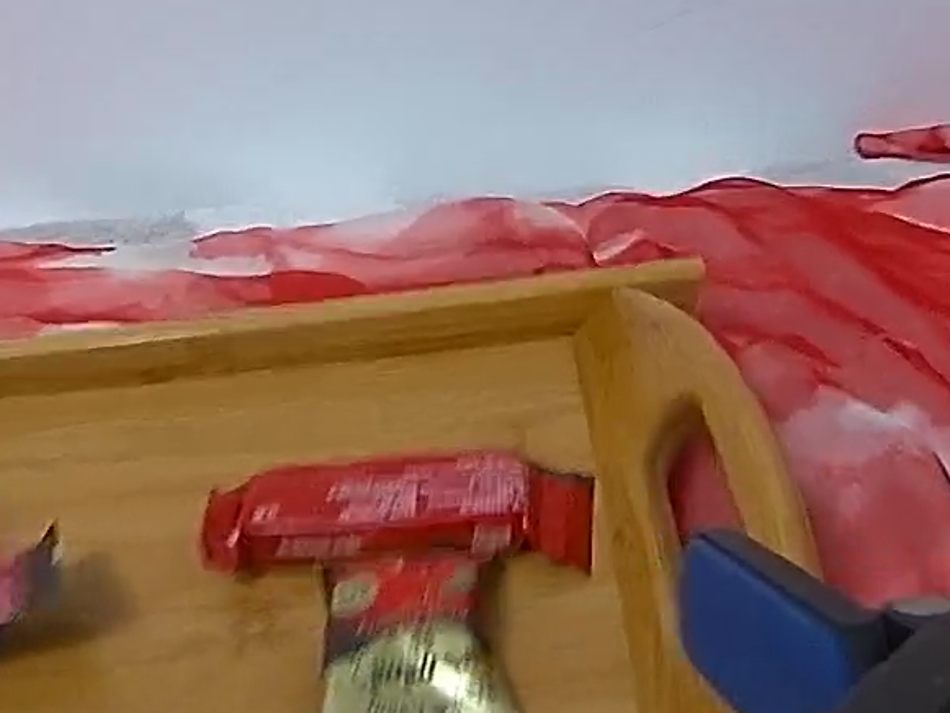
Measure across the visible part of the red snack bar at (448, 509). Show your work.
True span ~ 9.5 cm
Opposite edges: (205, 511), (592, 509)
Span in the image = sqrt((592 - 205)**2 + (511 - 509)**2) = 387 px
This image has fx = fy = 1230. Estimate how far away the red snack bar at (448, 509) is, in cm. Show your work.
Depth = focal length * true span / span in the image = 1230 * 9.5 / 387 = 30.2 cm
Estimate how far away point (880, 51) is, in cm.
52.9
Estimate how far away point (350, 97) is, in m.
0.58
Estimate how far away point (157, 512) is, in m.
0.32
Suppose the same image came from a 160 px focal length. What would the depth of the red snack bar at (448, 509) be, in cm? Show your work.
Depth = focal length * true span / span in the image = 160 * 9.5 / 387 = 3.9 cm
